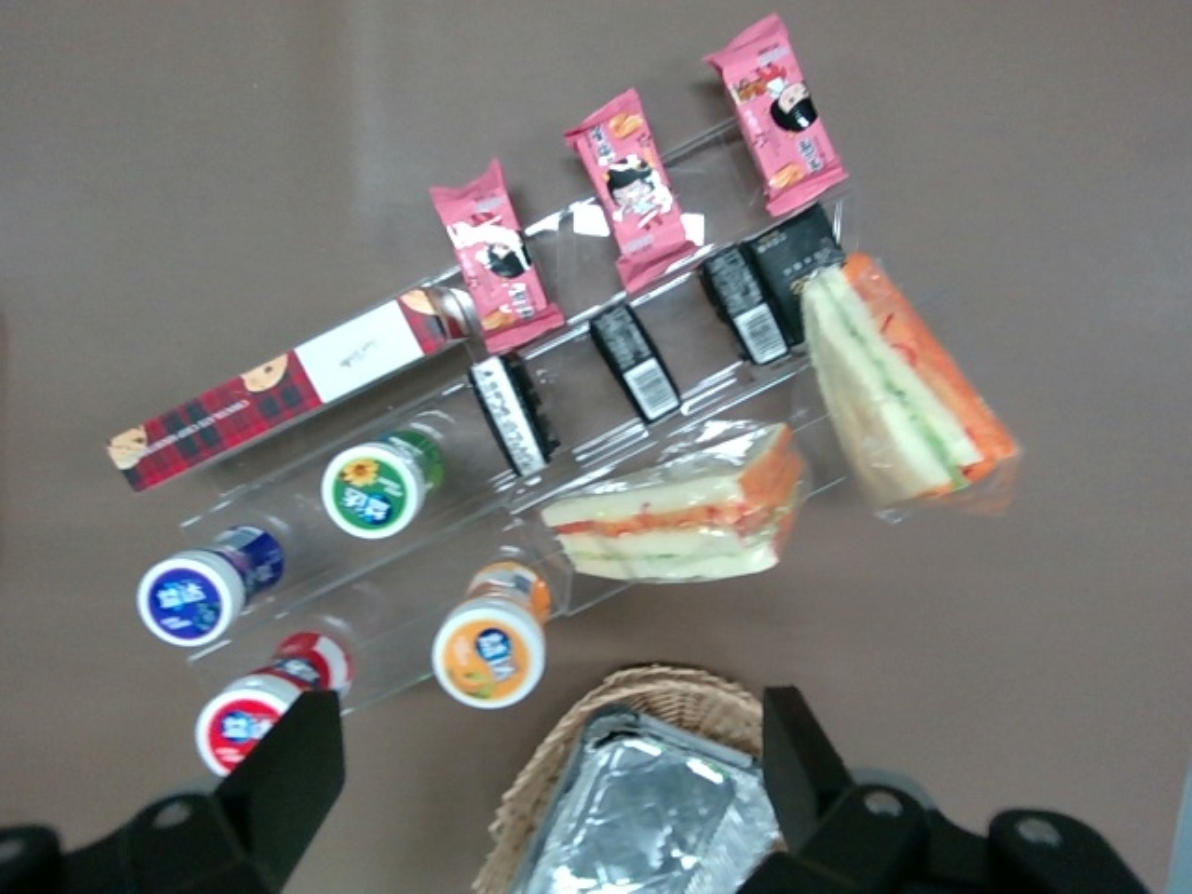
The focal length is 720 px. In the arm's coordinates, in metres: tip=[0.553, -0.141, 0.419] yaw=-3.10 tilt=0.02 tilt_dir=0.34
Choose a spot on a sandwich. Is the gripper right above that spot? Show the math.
Sandwich: pixel (710, 513)
Going straight down, the gripper lands at: (598, 485)
Gap right in the image ~ 0.054 m
Gap up in the image ~ -0.002 m
Image right, in the arm's axes = (cos(yaw), sin(yaw)) = (cos(-3.10), sin(-3.10)) = (-0.999, -0.042)
Image up, in the arm's axes = (-sin(yaw), cos(yaw)) = (0.042, -0.999)
Move = gap right * image right + gap up * image up = 0.054 * (-0.999, -0.042) + (-0.002) * (0.042, -0.999) = (-0.054, 0.000) m
Goal = tip + move = (0.553, -0.141) + (-0.054, 0.000) = (0.499, -0.141) m
Length of the move = sqrt((-0.054)**2 + 0.000**2) = 0.054 m
Lined up (within 0.02 m)? 0.054 >= 0.02, so no
